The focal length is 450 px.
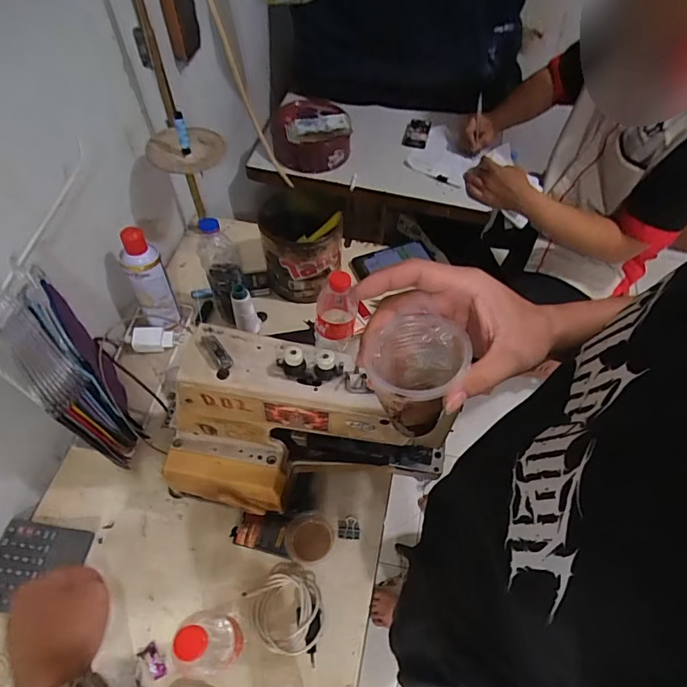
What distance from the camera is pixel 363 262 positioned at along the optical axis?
3.292ft

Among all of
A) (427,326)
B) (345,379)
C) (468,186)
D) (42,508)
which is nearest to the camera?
(427,326)

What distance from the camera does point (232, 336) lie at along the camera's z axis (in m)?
0.55

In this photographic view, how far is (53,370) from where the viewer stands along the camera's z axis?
553mm

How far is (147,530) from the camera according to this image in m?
0.67

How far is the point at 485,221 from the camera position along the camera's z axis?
114.2 cm

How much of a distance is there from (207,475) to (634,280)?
1105 millimetres

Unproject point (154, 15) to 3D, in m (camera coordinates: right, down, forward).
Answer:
(-0.306, -0.523, 0.824)

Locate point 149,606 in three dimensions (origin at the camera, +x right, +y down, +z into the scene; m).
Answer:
(-0.277, 0.375, 0.604)

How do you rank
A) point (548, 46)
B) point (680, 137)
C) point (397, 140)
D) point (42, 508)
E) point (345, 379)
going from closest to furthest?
point (345, 379) → point (42, 508) → point (680, 137) → point (397, 140) → point (548, 46)

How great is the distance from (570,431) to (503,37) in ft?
3.83

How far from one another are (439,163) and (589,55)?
0.37 meters

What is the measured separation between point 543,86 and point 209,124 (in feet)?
2.53

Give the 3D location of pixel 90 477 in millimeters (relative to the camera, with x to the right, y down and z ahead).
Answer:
(-412, 221, 724)

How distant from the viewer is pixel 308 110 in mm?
1153

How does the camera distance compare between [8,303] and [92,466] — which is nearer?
[8,303]

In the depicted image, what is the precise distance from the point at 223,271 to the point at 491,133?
2.374 feet

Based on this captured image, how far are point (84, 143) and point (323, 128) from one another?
526 millimetres

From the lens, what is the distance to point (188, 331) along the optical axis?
0.87 metres

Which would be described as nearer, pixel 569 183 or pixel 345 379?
pixel 345 379

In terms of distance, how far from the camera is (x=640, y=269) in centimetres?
112.4

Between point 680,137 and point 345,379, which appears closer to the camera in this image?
point 345,379

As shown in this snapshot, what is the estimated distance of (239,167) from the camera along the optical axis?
1.25 metres
